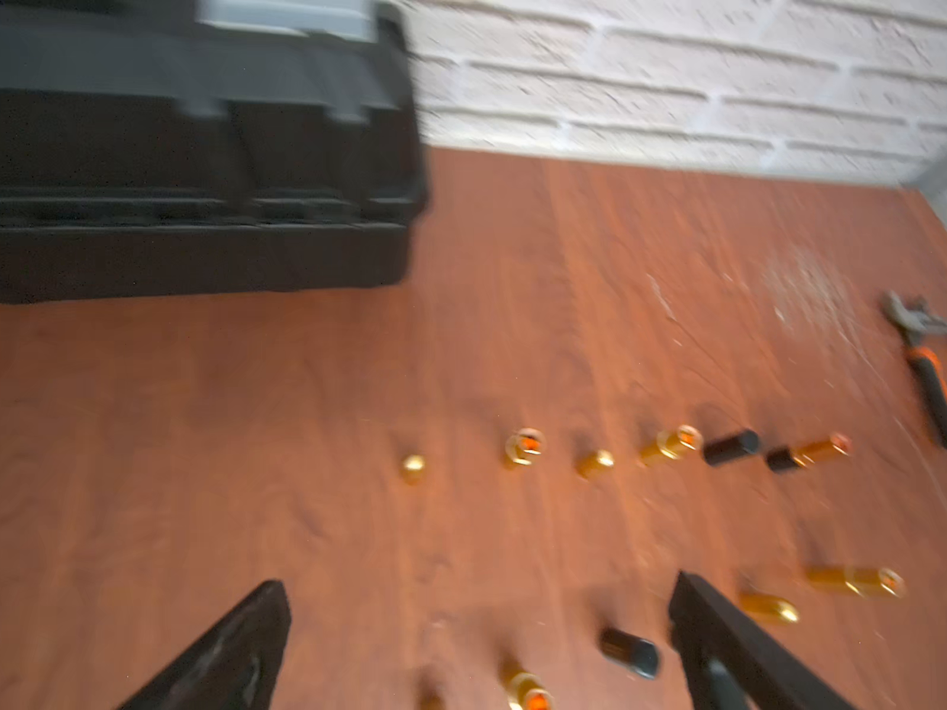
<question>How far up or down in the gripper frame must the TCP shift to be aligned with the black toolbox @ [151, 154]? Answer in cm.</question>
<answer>In the gripper frame, the vertical correction needed to align with the black toolbox @ [151, 154] is 8.7 cm up.</answer>
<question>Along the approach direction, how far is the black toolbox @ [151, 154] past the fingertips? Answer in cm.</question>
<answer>The approach depth from the fingertips to the black toolbox @ [151, 154] is about 19.8 cm.</answer>
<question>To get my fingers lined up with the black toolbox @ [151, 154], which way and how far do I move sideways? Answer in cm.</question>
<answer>The left-right offset of the black toolbox @ [151, 154] with respect to the end effector is 19.4 cm left.</answer>
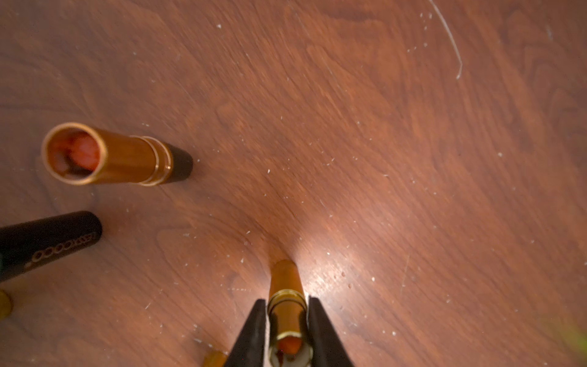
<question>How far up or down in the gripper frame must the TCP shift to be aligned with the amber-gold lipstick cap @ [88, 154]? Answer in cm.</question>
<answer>In the gripper frame, the vertical correction needed to align with the amber-gold lipstick cap @ [88, 154] is 6.7 cm up.</answer>
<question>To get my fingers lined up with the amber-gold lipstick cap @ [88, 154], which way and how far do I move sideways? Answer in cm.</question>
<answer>The left-right offset of the amber-gold lipstick cap @ [88, 154] with respect to the end effector is 6.6 cm left.</answer>
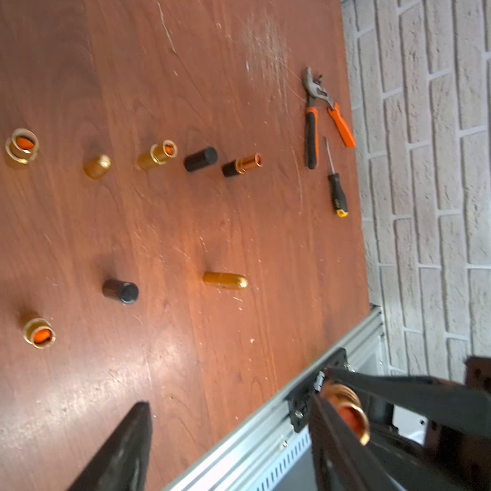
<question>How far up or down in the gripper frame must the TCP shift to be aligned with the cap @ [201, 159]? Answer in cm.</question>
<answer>In the gripper frame, the vertical correction needed to align with the cap @ [201, 159] is 1.3 cm up.</answer>
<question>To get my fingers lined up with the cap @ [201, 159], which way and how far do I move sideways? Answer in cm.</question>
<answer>The left-right offset of the cap @ [201, 159] with respect to the end effector is 4.0 cm left.</answer>
